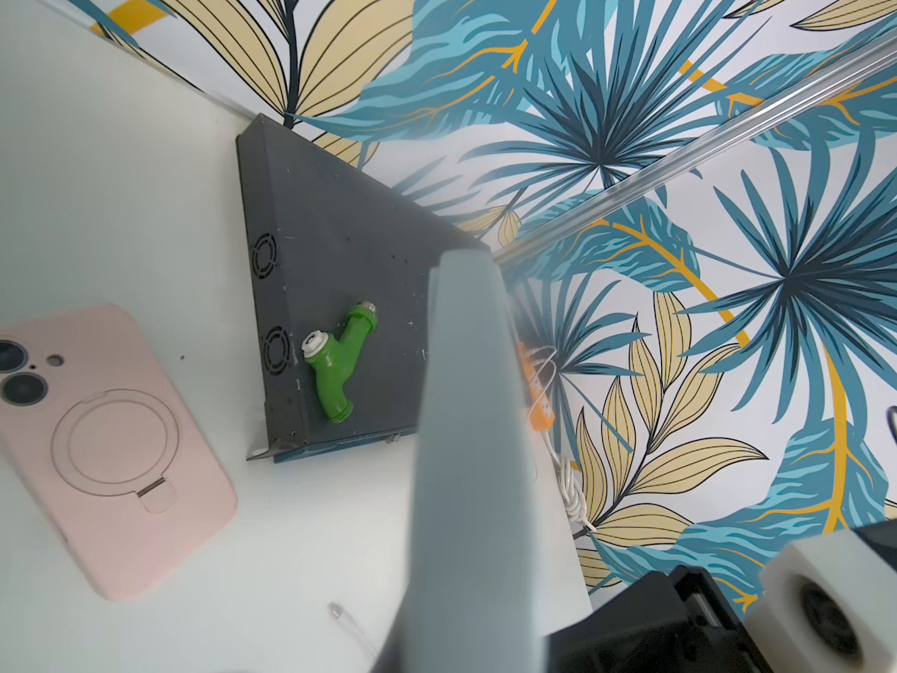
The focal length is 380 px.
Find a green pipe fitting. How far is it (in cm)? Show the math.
Pixel: (332, 356)
Edge pixels: (301, 348), (356, 363)
Apparent span = √((356 − 301)² + (363 − 348)²) = 57 px
Physical span ≈ 4.3 cm
Distance from the camera = focal length × physical span ÷ apparent span = 380 × 4.3 ÷ 57 = 28.7 cm
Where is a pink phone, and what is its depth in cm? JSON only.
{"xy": [66, 384], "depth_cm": 20.6}
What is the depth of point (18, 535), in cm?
18.2
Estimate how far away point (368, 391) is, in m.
0.340
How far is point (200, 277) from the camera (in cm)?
29.5
